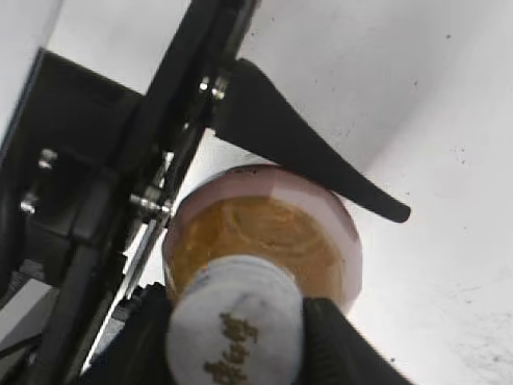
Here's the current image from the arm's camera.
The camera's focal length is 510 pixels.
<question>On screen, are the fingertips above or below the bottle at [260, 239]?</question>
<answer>Below</answer>
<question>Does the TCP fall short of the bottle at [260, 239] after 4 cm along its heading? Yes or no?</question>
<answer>No</answer>
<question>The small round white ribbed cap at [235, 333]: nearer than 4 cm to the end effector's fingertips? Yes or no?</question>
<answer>Yes</answer>
